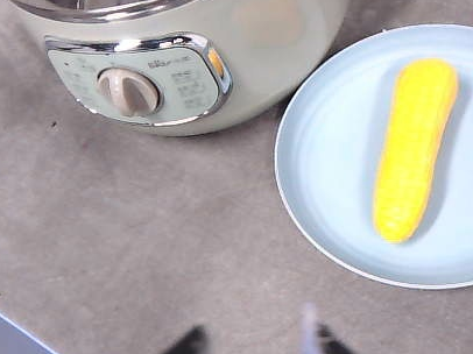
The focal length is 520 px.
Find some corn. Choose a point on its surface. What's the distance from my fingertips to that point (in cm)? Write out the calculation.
Where the fingertips would meet: at (259, 334), depth ≈ 13.4 cm
Corn: at (425, 92), depth ≈ 34.7 cm
Forward = object depth - fingertip depth = 34.7 - 13.4 = 21.3 cm
Right of the fingertips ≈ 10.9 cm
Down from the fingertips ≈ -11.9 cm
Total distance = √(forward² + right² + down²) = √(21.3² + 10.9² + (-11.9)²) = 26.7 cm
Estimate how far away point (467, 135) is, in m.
0.37
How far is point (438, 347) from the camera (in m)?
0.32
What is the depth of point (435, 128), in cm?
33.9
